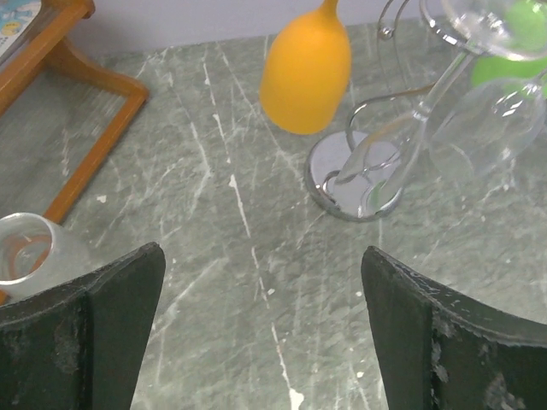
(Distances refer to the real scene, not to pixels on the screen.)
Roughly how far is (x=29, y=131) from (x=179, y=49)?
0.27 m

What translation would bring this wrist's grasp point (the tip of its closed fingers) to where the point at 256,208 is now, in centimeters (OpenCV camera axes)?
(-1.8, -1.3, 35.9)

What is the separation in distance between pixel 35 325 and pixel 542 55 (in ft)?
0.80

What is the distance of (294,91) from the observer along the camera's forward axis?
31.9cm

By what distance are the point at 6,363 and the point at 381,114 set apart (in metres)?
0.61

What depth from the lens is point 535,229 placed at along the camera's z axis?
1.734 feet

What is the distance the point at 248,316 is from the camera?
17.49 inches

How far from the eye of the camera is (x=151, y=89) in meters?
0.59

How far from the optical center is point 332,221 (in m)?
0.51

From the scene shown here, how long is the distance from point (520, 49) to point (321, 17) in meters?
0.14

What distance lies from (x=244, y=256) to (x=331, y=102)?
9.15 inches

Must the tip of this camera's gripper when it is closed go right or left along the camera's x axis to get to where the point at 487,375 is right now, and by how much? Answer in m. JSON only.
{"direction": "right", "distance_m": 0.040}

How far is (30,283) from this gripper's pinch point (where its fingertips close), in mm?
226

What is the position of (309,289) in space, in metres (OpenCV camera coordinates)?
(0.046, 0.106, 0.465)

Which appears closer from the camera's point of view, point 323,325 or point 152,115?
point 323,325

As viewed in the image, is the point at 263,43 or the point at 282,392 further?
the point at 263,43

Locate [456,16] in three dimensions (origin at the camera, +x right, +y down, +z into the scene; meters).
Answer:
(0.097, -0.100, 0.193)

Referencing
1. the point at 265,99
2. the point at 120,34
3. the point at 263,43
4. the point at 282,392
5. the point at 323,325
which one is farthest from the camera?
the point at 263,43

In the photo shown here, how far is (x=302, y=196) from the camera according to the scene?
20.57 inches

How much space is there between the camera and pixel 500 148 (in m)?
0.32

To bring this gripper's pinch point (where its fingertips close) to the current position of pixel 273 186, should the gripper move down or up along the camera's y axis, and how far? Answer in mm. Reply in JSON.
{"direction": "up", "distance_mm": 44}

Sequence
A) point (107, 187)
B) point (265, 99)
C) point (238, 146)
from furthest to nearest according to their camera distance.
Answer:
1. point (238, 146)
2. point (107, 187)
3. point (265, 99)

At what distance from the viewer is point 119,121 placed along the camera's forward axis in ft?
1.74

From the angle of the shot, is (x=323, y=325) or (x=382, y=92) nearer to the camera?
(x=323, y=325)

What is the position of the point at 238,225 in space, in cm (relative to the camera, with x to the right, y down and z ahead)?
(-4.6, 2.8, 49.5)

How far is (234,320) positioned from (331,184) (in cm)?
22.5

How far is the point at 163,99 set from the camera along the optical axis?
1.903 ft
